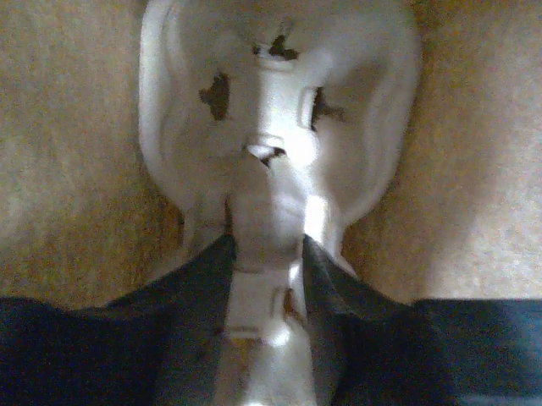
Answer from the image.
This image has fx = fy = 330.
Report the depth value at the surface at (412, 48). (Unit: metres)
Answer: About 0.135 metres.
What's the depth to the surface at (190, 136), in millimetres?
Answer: About 148 millimetres.
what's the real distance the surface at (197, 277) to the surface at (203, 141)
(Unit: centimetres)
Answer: About 7.3 centimetres.
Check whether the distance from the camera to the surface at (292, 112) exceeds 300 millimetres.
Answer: No.
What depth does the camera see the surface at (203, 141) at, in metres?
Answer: About 0.148 metres.
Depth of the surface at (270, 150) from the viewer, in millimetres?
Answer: About 146 millimetres.
